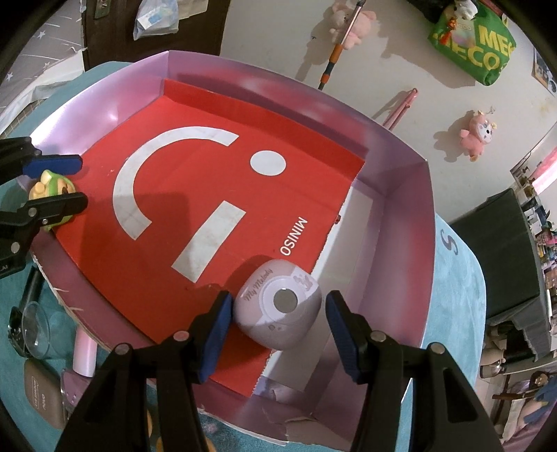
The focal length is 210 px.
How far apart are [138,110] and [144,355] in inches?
10.26

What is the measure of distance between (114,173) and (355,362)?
8.75 inches

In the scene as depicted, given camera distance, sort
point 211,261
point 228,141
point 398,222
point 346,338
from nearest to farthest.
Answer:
point 346,338 < point 211,261 < point 398,222 < point 228,141

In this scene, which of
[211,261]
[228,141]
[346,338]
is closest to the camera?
[346,338]

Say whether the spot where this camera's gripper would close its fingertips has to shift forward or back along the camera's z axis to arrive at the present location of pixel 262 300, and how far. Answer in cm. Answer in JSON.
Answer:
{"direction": "back", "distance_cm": 2.0}

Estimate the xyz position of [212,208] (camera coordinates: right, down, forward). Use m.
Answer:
(-0.050, -0.025, 0.155)

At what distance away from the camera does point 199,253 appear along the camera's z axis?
0.450 feet

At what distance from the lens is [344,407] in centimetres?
9.0

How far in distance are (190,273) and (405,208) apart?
17.5cm

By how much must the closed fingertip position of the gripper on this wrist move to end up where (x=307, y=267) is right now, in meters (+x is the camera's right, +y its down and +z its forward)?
(0.019, -0.018, 0.021)

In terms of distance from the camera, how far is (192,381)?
0.208 feet

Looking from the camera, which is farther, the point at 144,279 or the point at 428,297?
the point at 144,279

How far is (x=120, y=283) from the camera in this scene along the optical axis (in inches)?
4.44

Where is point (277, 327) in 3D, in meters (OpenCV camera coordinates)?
(-0.001, 0.045, 0.106)

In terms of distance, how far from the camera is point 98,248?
0.116 meters

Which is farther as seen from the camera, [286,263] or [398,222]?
[398,222]

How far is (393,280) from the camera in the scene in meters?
0.128

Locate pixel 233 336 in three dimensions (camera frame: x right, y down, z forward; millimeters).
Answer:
(-28, 58, 118)

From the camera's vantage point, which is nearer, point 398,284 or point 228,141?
point 398,284

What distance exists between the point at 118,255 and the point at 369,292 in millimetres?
187

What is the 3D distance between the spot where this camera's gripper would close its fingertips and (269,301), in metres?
0.021

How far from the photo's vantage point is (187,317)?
0.117 m

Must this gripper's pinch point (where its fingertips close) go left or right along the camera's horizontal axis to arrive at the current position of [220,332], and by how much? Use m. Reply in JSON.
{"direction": "left", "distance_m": 0.029}

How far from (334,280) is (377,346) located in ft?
0.286

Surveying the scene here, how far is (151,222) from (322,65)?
1.108m

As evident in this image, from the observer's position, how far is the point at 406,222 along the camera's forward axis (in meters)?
0.147

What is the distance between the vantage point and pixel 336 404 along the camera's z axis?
9.8cm
